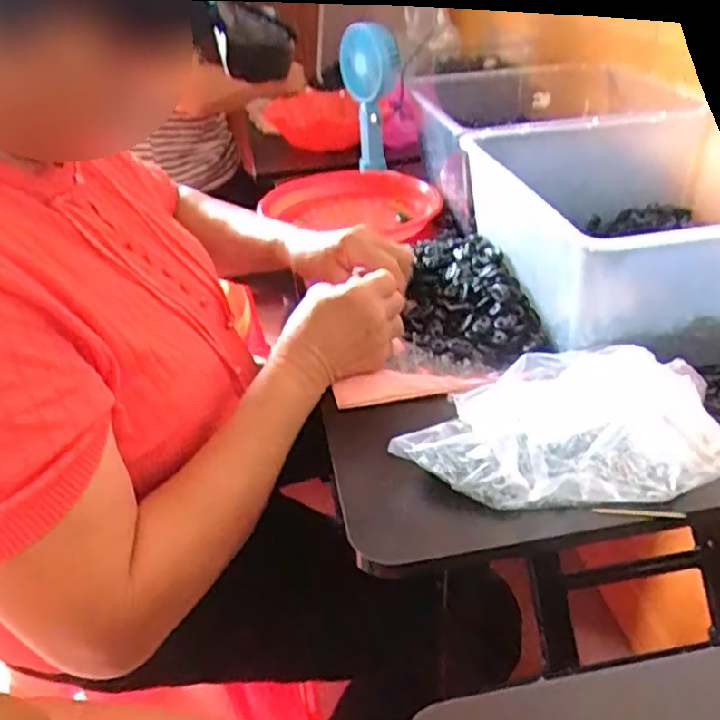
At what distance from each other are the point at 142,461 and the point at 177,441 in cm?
3.1

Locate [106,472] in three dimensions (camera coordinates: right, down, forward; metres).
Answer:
(-0.170, 0.076, 0.453)

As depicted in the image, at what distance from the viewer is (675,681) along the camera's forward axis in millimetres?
367

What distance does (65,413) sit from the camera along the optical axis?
43.4cm

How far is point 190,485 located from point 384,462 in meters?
0.143

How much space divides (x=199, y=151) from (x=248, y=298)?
1.515 ft

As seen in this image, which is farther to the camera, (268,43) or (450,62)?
(450,62)

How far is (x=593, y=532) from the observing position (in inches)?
17.83

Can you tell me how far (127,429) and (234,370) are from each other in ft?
0.478

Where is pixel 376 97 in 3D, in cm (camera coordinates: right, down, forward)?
(2.4, -37.3, 95.8)

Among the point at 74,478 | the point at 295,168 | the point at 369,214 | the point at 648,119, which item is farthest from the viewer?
the point at 295,168

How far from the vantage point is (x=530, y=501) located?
18.01 inches

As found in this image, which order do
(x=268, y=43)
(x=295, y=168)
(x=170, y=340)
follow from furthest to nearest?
(x=295, y=168)
(x=170, y=340)
(x=268, y=43)

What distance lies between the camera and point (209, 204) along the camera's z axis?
86.8 cm

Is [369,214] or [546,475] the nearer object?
[546,475]

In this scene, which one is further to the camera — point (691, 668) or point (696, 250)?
point (696, 250)

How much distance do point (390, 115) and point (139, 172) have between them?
490mm

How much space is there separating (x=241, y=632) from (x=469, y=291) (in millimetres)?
394

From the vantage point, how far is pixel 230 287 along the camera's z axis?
174.4cm

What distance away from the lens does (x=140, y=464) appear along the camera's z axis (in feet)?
1.742

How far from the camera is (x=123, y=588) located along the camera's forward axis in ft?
1.558

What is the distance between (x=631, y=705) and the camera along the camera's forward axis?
365mm

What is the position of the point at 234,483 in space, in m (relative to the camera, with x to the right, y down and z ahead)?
(-0.095, 0.093, 0.508)
